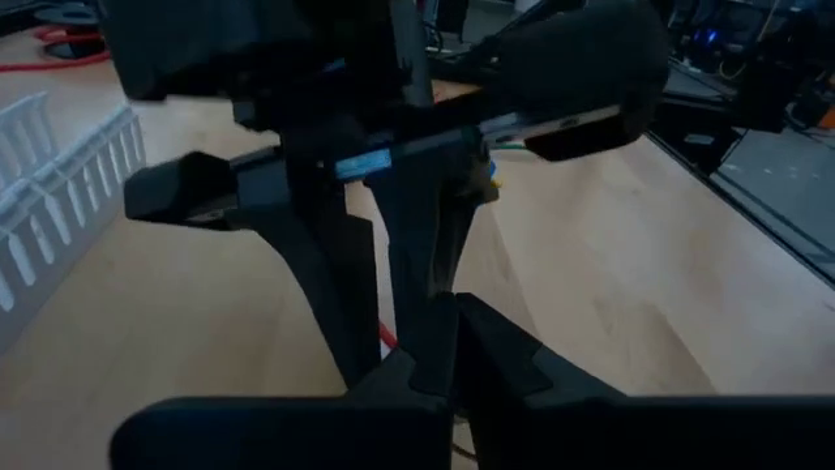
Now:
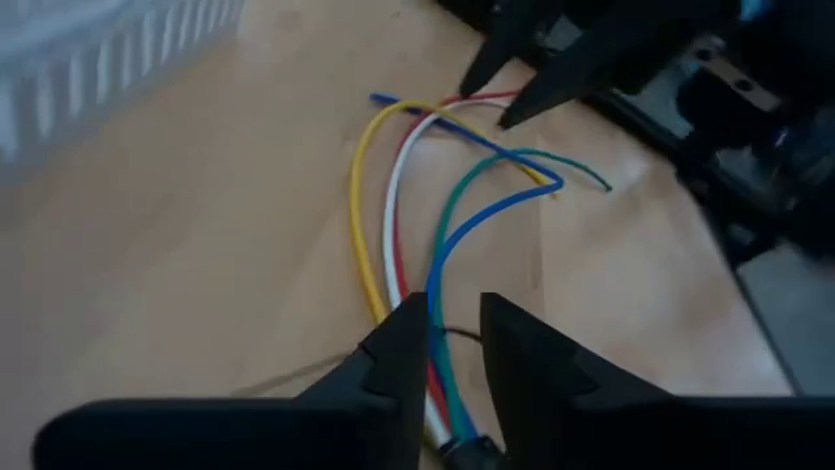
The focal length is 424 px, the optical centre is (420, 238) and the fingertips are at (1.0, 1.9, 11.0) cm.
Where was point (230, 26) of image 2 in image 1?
[139, 165]
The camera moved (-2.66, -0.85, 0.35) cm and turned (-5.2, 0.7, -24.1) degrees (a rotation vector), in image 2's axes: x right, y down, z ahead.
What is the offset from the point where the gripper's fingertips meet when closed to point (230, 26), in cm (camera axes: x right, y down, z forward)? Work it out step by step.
Match in image 1: (139, 165)
Lens distortion: small
With the camera's turn undone = (139, 165) rotated by (5.2, -0.7, 24.1) degrees = (187, 10)
Disparity in x = 187 − 230 = -43 px
Pixels from centre = 187 − 420 = -233 px
Depth = (focal length × move right − pixels from centre × move ahead) ÷ disparity = (424 × (-2.66) − (-233) × 0.35) ÷ (-43) = (-1127.84 − (-81.55)) ÷ (-43) = -1046.29 ÷ (-43) = 24.3 cm
Right of the camera ≈ -11.1 cm
Down from the camera ≈ -12.2 cm
Offset = (right, down, depth) − fingertips = (-11.1, -12.2, 24.3) − (1.0, 1.9, 11.0) = (-12.1, -14.1, 13.3) cm
Between the fingers? no
